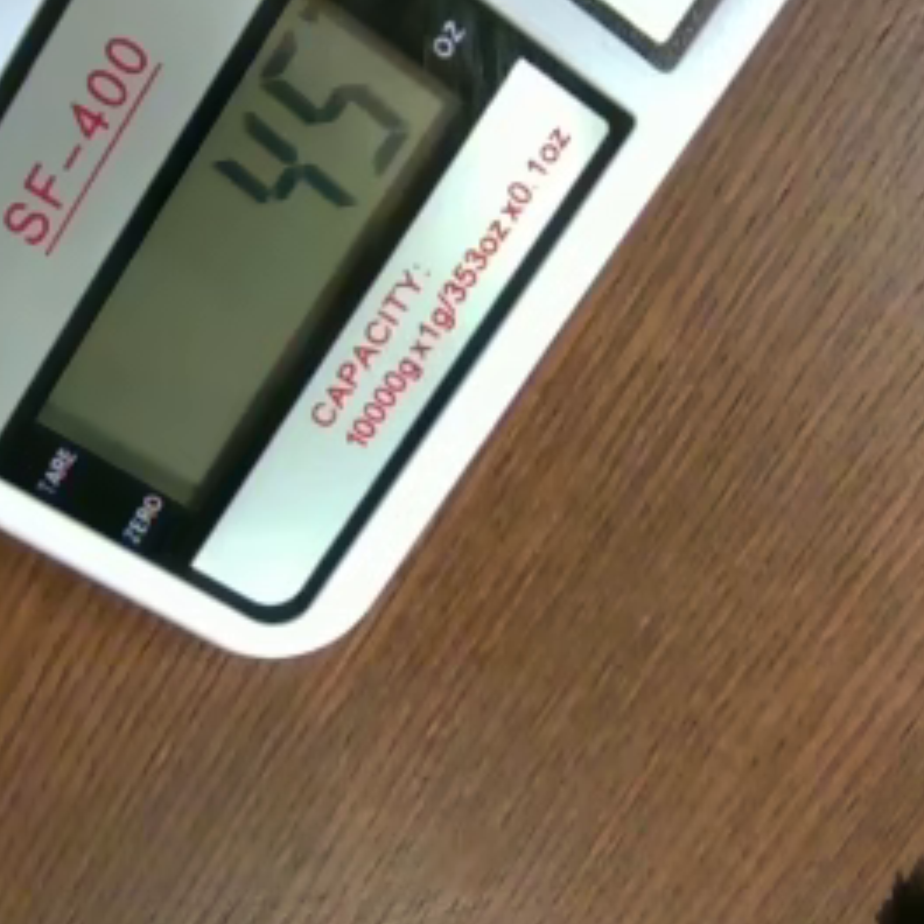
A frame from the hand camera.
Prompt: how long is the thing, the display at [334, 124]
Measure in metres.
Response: 0.051 m

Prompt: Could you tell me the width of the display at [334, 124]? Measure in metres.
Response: 0.020 m

